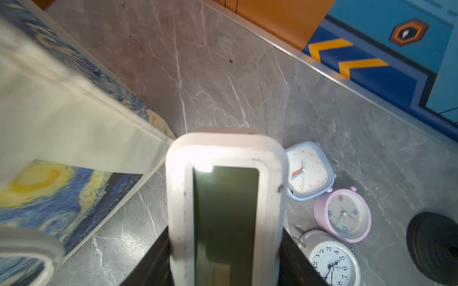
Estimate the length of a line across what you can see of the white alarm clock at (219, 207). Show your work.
Physical size ≈ 4.7 cm
Edge pixels: (167, 207), (284, 207)
Size in pixels = 284 − 167 = 117 px
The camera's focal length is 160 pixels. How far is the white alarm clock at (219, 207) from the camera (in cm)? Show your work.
Distance = focal length × physical size ÷ size in pixels = 160 × 4.7 ÷ 117 = 6.4 cm
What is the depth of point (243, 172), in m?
0.061
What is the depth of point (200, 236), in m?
0.067
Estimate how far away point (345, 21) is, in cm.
31.9
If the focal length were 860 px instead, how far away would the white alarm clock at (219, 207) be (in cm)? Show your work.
Distance = focal length × physical size ÷ size in pixels = 860 × 4.7 ÷ 117 = 34.5 cm
